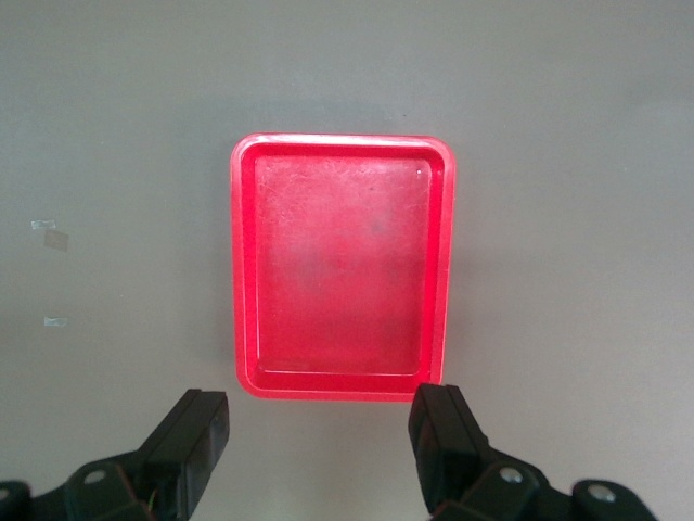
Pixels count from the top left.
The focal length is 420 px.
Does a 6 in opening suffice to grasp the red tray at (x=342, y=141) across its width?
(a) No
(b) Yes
(a) No
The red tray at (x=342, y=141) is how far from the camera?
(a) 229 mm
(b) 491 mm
(b) 491 mm
